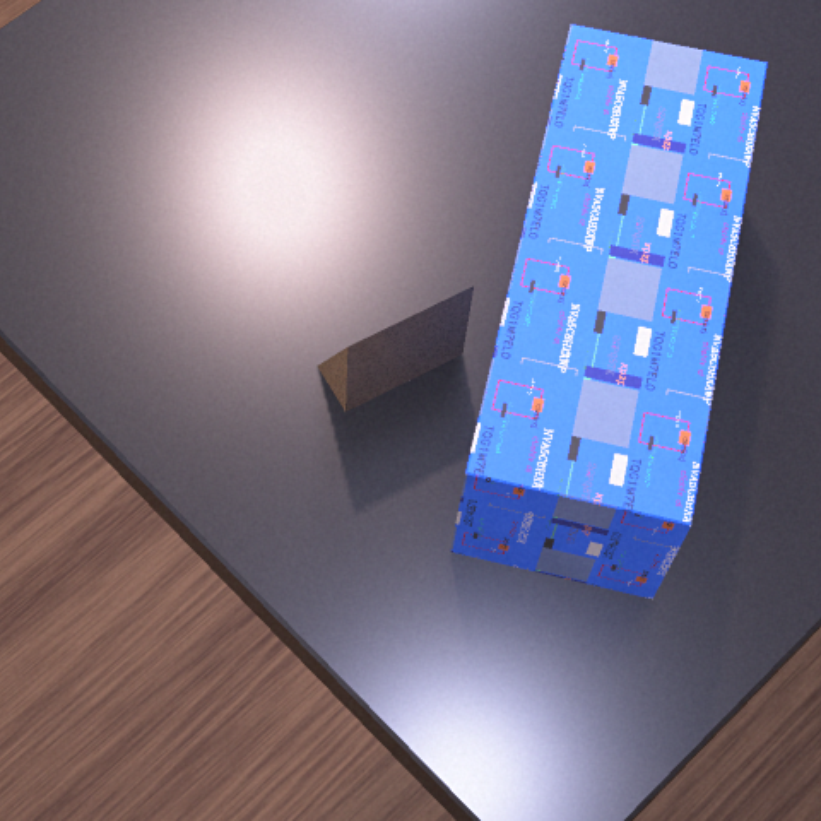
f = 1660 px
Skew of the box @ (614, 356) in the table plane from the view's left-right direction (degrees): 77
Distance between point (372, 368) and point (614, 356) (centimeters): 12.1
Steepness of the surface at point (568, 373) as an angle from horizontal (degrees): 0
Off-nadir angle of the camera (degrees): 27
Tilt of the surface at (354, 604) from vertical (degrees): 90
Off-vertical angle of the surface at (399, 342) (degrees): 0
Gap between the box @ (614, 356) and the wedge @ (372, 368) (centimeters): 1.6
